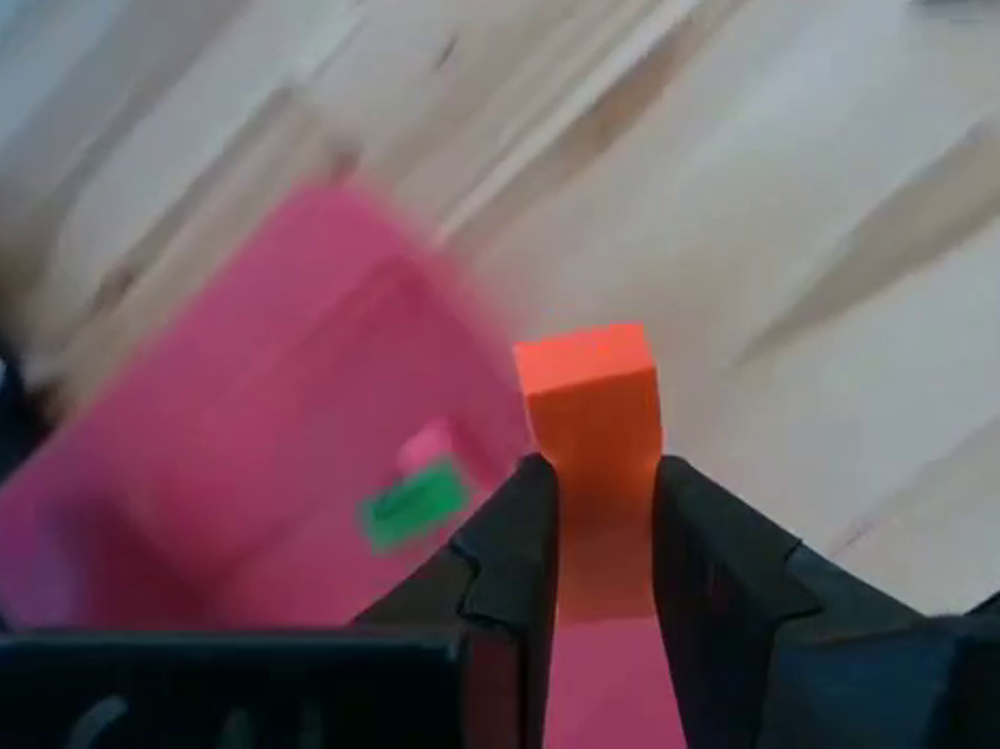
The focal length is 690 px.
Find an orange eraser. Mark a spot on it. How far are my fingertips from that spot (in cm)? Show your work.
Where the fingertips would meet: pixel (609, 494), depth: about 11.0 cm
Orange eraser: pixel (587, 370), depth: about 10.2 cm
Forward = object depth - fingertip depth = 10.2 - 11.0 = -0.8 cm
Right of the fingertips: about -0.4 cm
Down from the fingertips: about -2.0 cm
Straight-line distance = sqrt(forward^2 + right^2 + down^2) = sqrt((-0.8)^2 + (-0.4)^2 + (-2.0)^2) = 2.2 cm
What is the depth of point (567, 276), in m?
0.257
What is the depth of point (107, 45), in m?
0.273
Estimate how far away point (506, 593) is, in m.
0.066
